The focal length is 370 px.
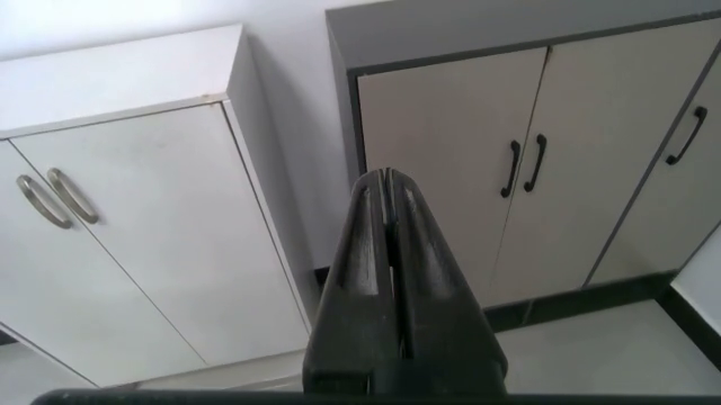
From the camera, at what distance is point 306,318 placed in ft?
3.072

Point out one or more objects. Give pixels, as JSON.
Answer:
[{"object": "white cabinet", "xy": [124, 225]}]
